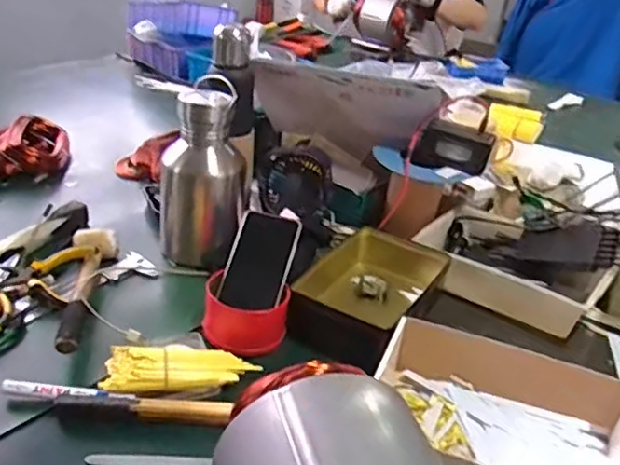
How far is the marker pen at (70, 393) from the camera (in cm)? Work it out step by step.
Opposite edges: (0, 388), (138, 403)
True span across the view ≈ 14.8 cm
Apparent span = √((138 - 0)² + (403 - 388)²) = 139 px
Focal length ≈ 610 px
Depth = focal length · true span / apparent span = 610 · 14.8 / 139 = 64.9 cm
